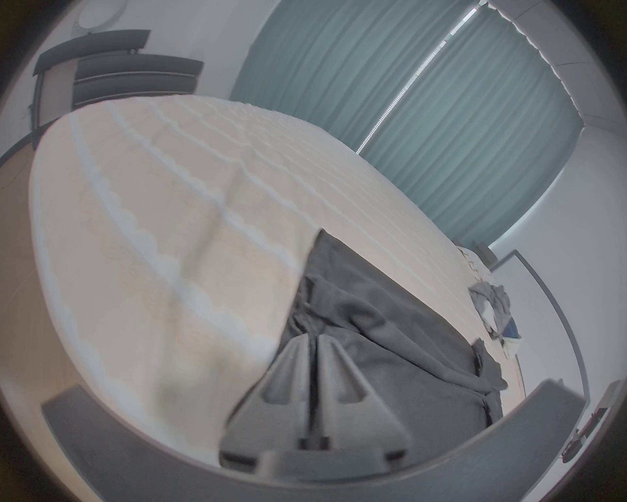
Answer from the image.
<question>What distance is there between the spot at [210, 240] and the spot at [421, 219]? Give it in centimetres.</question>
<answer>101.0 centimetres.</answer>
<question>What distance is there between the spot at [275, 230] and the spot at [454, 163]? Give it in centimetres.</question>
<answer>180.1 centimetres.</answer>
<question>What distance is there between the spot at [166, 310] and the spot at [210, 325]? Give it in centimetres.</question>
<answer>2.8 centimetres.</answer>
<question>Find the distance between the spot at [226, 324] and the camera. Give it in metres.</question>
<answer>0.094 metres.</answer>
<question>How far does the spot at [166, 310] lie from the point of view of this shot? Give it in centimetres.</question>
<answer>7.7 centimetres.</answer>
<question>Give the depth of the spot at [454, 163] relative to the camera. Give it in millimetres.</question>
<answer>1132 millimetres.</answer>
